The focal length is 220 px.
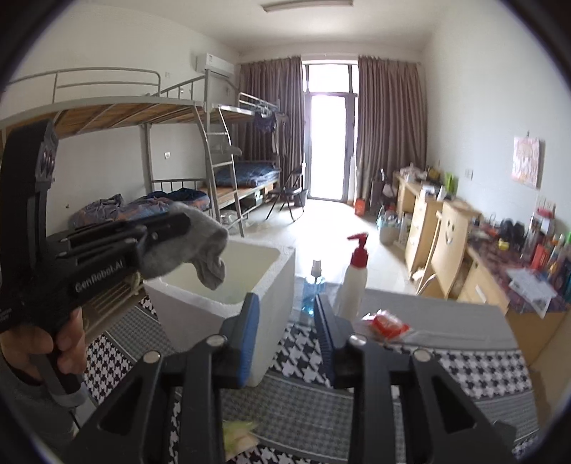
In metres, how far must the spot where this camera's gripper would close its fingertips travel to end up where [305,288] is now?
0.299

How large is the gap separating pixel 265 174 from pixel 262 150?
0.772 m

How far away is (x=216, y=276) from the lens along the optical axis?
0.225 m

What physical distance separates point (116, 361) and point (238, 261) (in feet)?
1.065

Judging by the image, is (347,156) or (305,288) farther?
(347,156)

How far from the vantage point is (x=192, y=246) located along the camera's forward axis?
6.72 inches

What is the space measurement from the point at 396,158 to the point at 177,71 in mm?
3628

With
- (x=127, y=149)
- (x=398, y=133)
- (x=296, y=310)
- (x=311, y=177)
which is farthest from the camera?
(x=311, y=177)

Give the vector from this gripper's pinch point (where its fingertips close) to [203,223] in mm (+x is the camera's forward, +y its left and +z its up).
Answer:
(47, 71, 53)

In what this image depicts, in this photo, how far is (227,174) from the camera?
322.4 cm

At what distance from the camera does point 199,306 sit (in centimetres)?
22.3

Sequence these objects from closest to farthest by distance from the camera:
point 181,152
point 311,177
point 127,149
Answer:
1. point 127,149
2. point 181,152
3. point 311,177

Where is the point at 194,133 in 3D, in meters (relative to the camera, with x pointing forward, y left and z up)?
(2.813, 1.382, 1.663)

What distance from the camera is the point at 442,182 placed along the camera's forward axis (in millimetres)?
2206

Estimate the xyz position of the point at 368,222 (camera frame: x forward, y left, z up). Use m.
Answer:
(3.042, -1.214, 0.305)

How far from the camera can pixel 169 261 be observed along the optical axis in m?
0.156

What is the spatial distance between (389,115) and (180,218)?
380.5 centimetres

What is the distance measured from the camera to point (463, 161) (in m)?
1.604

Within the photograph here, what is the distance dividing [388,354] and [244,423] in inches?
10.98

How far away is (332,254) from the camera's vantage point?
7.267ft

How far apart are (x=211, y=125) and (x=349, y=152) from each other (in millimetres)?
2392

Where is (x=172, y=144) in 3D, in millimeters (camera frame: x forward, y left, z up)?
(2452, 1537, 1338)

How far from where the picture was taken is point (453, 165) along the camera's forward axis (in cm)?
185.1

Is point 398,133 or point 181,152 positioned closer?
point 181,152

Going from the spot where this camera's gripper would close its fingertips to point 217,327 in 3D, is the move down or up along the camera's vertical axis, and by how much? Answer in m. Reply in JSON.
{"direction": "down", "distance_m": 0.058}

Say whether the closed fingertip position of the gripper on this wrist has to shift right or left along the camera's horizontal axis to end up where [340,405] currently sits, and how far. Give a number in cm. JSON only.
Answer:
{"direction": "right", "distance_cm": 7.9}

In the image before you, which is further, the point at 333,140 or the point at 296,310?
the point at 333,140
